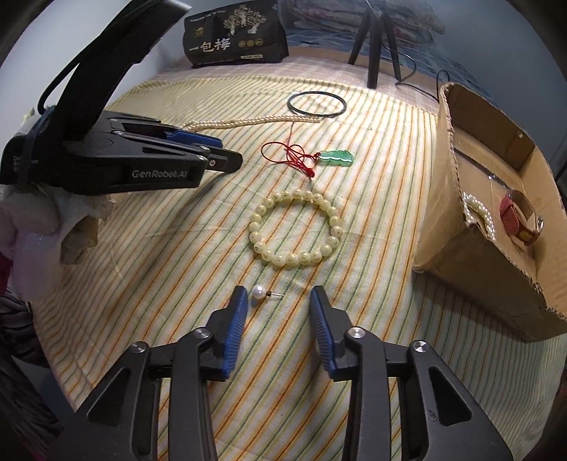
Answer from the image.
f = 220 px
The box located at (457, 248) sits 0.078 m from the camera.
From the lens, the pearl earring located at (259, 293) is about 0.125 m away.
The surface at (122, 168) has a depth from the camera of 0.074 m.
From the box located at (457, 248) to the pearl earring located at (259, 293) it is 0.111 m.
The range from the camera to the surface at (284, 228) is 0.147 m.
Along the camera's viewing axis, the surface at (228, 266) is 0.136 m out.
Seen from the camera, of the surface at (347, 335) and the surface at (326, 57) the further one is the surface at (326, 57).
In camera coordinates, the surface at (107, 132) has a depth of 0.082 m.
